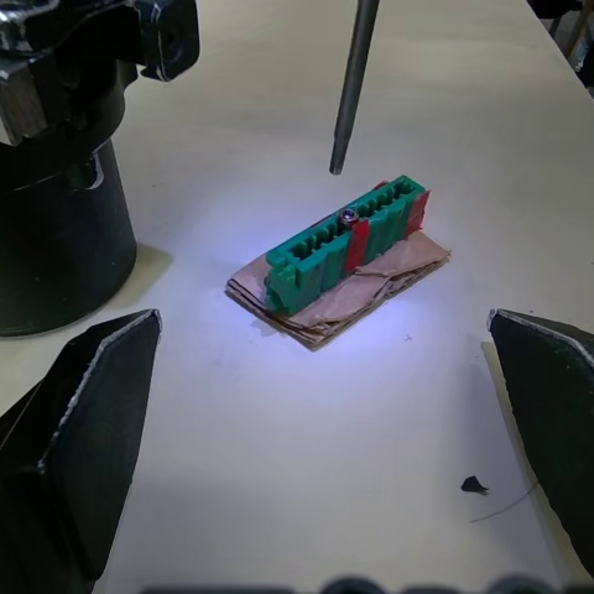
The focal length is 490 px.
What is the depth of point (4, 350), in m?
0.103
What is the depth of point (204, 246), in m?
0.128
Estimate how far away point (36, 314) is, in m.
0.101
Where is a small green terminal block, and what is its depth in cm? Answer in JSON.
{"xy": [322, 254], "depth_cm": 10.4}
